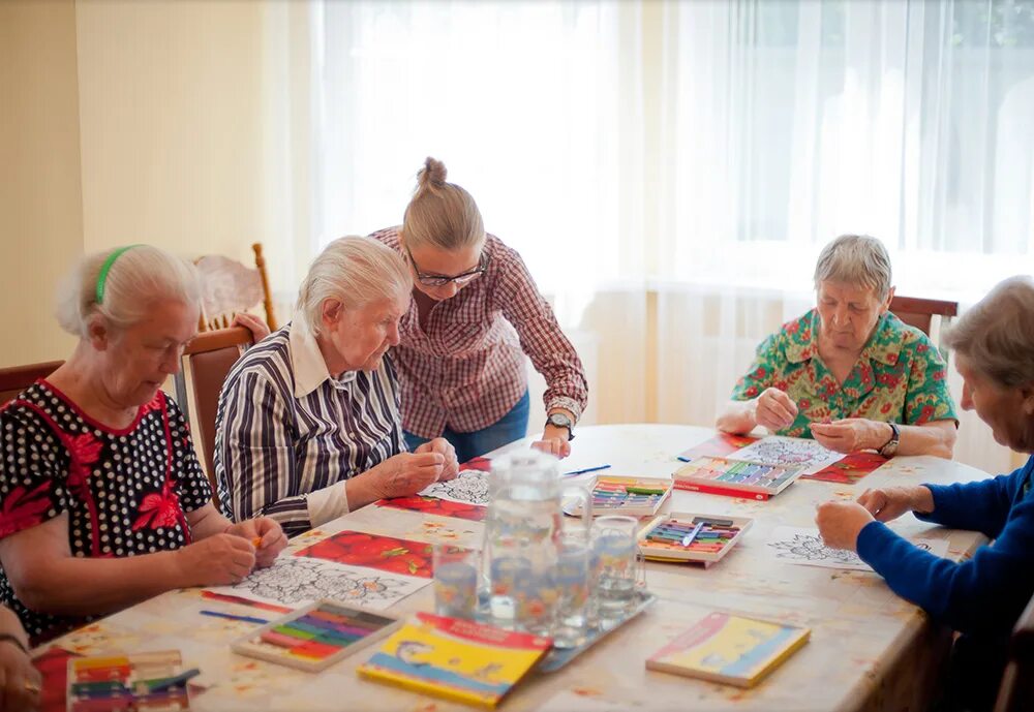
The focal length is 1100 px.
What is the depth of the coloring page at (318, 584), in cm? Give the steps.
Edges: (210, 591), (429, 580)
Physical size ≈ 33.8 cm
Size in the image = √((429 - 210)² + (591 - 580)²) = 219 px
Depth = focal length × physical size / size in the image = 1100 × 33.8 / 219 = 169.8 cm
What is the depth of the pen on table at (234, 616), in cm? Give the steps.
Edges: (199, 612), (269, 621)
Physical size ≈ 10.0 cm
Size in the image = √((269 - 199)² + (621 - 612)²) = 71 px
Depth = focal length × physical size / size in the image = 1100 × 10.0 / 71 = 154.9 cm
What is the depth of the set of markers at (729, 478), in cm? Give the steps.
Edges: (677, 469), (792, 483)
Physical size ≈ 23.7 cm
Size in the image = √((792 - 677)² + (483 - 469)²) = 116 px
Depth = focal length × physical size / size in the image = 1100 × 23.7 / 116 = 224.7 cm
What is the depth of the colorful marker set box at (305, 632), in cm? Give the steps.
Edges: (233, 648), (398, 618)
Physical size ≈ 22.6 cm
Size in the image = √((398 - 233)² + (648 - 618)²) = 168 px
Depth = focal length × physical size / size in the image = 1100 × 22.6 / 168 = 148.0 cm
